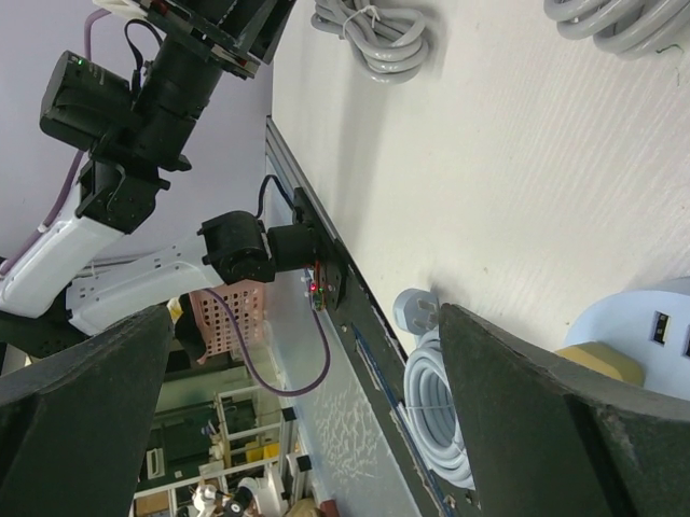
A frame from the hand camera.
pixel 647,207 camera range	8.3in.
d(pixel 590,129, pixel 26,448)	9.9in.
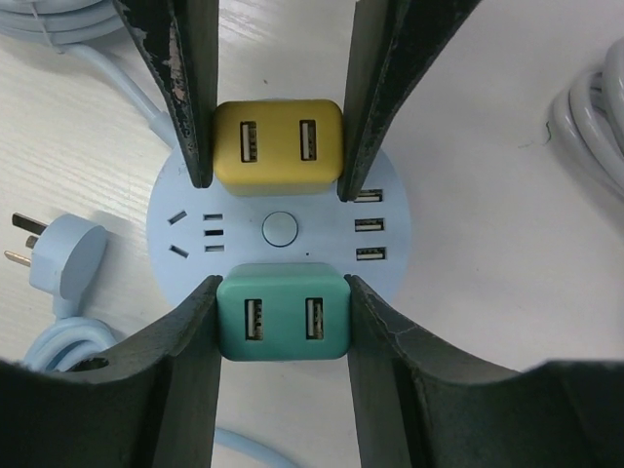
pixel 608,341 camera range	8.7in.
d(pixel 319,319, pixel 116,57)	6.2in.
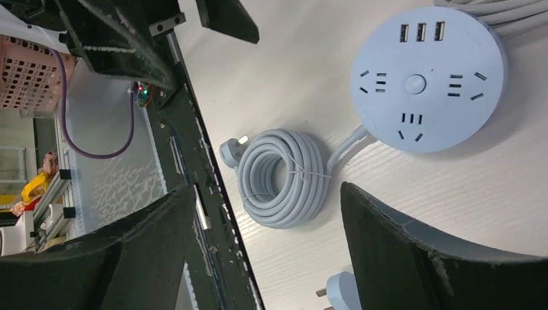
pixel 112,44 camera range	8.7in.
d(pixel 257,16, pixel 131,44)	9.4in.
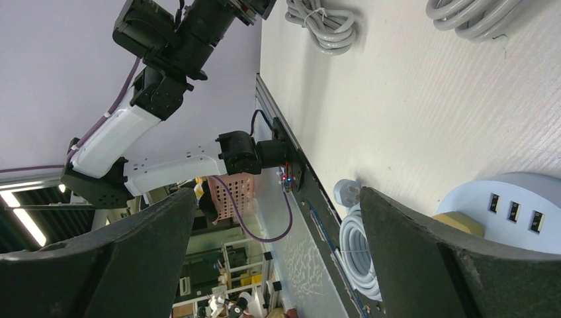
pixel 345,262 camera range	14.0in.
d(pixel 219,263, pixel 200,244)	26.2in.
